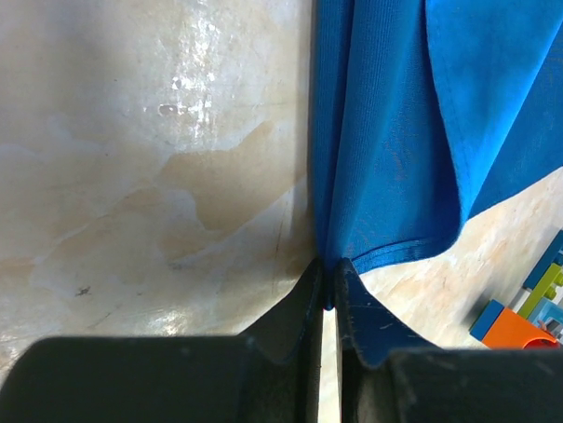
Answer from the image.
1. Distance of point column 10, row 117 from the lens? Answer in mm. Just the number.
78
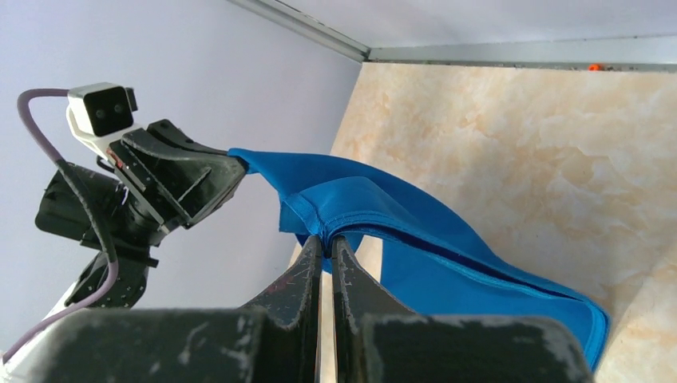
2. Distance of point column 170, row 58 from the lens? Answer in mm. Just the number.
583
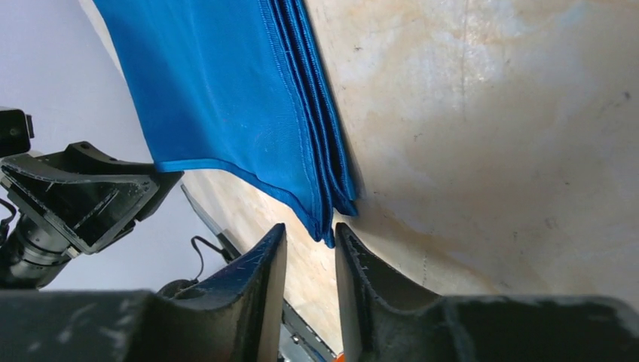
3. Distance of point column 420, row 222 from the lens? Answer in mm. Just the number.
107
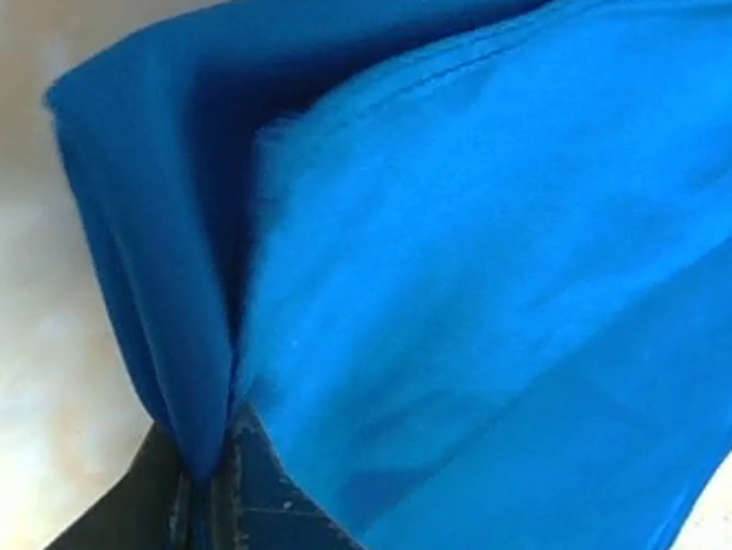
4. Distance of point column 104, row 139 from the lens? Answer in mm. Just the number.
134
